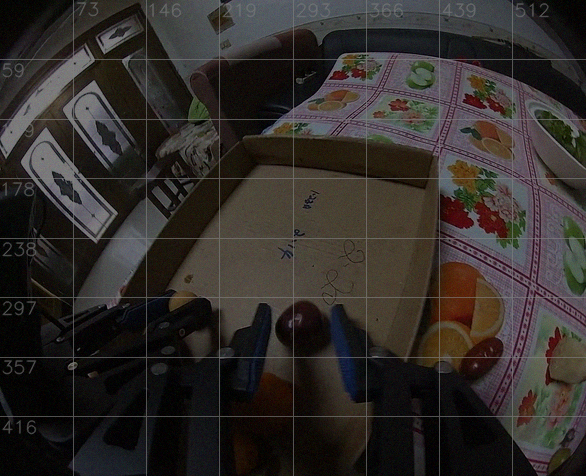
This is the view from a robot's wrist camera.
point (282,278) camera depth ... 16 centimetres
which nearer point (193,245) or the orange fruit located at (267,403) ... The orange fruit located at (267,403)
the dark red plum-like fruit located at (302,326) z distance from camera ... 11 centimetres
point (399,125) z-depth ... 23 centimetres
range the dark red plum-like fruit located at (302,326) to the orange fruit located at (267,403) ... 4 centimetres
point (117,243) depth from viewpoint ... 206 centimetres
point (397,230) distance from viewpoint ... 16 centimetres
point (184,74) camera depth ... 201 centimetres
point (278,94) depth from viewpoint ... 110 centimetres
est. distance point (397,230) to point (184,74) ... 340 centimetres
